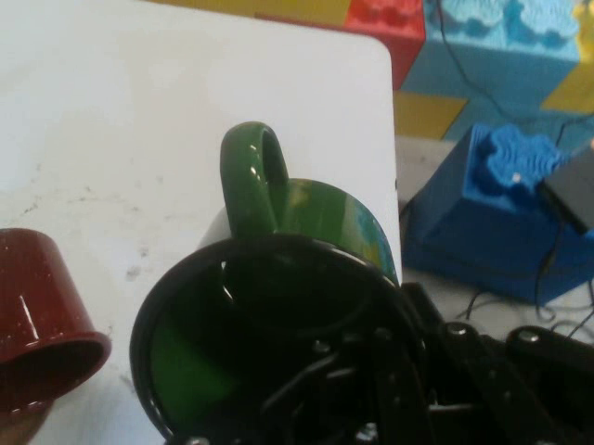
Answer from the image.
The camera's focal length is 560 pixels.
| point (x=451, y=219) depth value | 37 inches |
| the red mug range from camera | 12 inches |
